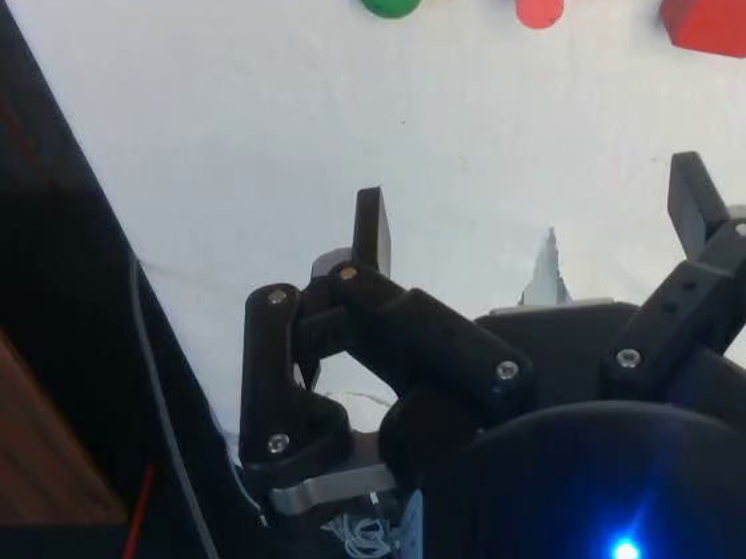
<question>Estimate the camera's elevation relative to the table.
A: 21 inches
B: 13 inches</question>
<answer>A</answer>
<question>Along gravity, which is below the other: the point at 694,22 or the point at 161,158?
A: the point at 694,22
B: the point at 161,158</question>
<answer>B</answer>
